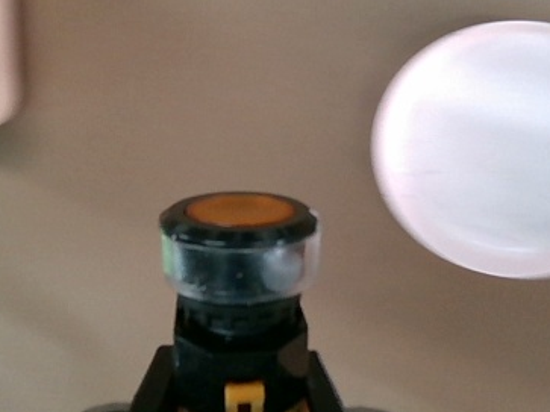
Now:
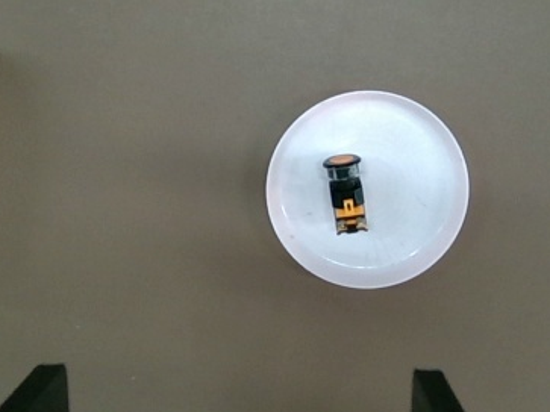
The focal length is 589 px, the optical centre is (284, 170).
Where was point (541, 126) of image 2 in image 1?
out of view
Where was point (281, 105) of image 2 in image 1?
[404, 29]
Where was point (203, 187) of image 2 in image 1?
[307, 121]
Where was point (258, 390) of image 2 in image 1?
[354, 349]
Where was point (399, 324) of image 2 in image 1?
[528, 318]
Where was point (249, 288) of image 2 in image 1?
[351, 242]
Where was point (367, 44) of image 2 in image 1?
out of view
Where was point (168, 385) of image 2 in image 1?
hidden
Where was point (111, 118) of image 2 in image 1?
[211, 33]
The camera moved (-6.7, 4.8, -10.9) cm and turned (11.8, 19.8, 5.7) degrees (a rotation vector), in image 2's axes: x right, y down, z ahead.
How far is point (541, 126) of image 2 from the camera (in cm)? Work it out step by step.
In image 1: out of view, so can't triangulate
Depth: about 53.3 cm
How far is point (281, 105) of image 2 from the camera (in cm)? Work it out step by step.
In image 1: (404, 29)
Lens distortion: small
Without the rotation = (404, 29) rotated by (-11.8, -19.8, -5.7) degrees = (189, 154)
Parallax in x = 189 - 281 = -92 px
Pixels from centre = 189 - 284 = -95 px
Depth = (focal length * move right - pixels from centre * move ahead) / parallax = (589 * (-6.7) - (-95) * (-10.9)) / (-92) = (-3946.3 - 1035.5) / (-92) = -4981.8 / (-92) = 54.1 cm
